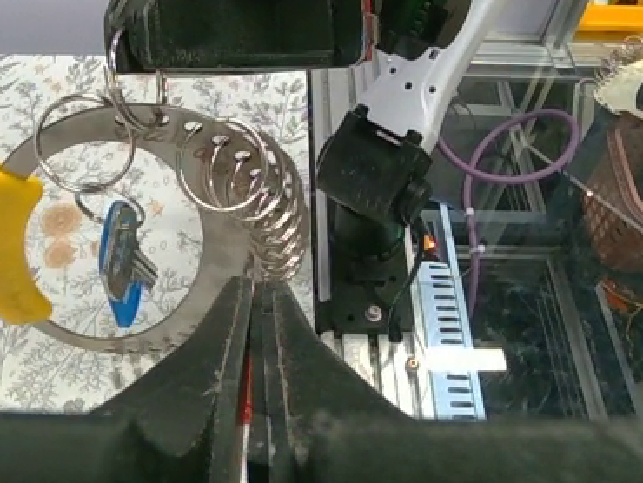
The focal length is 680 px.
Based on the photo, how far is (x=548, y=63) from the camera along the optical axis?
0.817 m

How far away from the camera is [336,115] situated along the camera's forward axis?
28.61 inches

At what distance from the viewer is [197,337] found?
10.5 cm

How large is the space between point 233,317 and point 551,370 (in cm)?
52.4

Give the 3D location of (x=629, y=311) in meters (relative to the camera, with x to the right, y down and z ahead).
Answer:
(0.274, 0.062, 0.628)

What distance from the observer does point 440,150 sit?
72.5cm

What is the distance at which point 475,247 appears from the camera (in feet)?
2.147

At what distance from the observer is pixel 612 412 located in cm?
56.9

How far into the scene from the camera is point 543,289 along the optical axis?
0.635m

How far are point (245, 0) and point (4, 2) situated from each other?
71.9cm

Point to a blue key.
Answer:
(119, 270)

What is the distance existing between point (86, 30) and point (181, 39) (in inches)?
28.75

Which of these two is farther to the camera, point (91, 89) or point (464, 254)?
point (91, 89)

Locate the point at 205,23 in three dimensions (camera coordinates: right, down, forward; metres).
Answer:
(-0.028, -0.053, 0.161)

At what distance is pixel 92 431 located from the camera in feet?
0.107

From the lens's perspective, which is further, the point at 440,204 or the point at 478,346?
the point at 440,204

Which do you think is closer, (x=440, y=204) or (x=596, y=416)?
(x=596, y=416)

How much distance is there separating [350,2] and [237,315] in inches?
4.79
